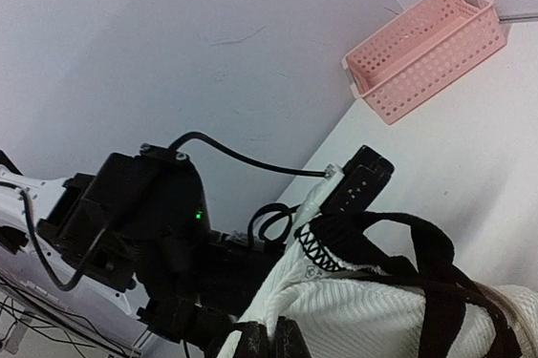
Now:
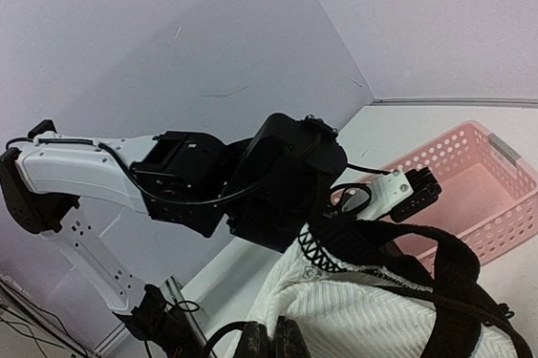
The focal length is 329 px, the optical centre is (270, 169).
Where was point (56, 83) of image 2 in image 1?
[41, 63]
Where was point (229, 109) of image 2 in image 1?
[246, 56]
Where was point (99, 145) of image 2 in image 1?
moved
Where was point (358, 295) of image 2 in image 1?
moved
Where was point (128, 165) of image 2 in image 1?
moved
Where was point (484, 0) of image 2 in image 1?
out of view
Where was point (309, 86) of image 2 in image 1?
[337, 18]
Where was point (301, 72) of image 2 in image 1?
[325, 3]
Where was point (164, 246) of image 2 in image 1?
hidden
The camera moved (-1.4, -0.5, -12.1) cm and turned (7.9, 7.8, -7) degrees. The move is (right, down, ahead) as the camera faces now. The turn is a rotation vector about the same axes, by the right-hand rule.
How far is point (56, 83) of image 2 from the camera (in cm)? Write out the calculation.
In image 1: (41, 63)
Lens distortion: too large to triangulate
Estimated depth ≈ 56.0 cm
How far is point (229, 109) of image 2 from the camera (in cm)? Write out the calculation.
In image 1: (246, 56)
Lens distortion: too large to triangulate
Estimated depth ≈ 74.5 cm
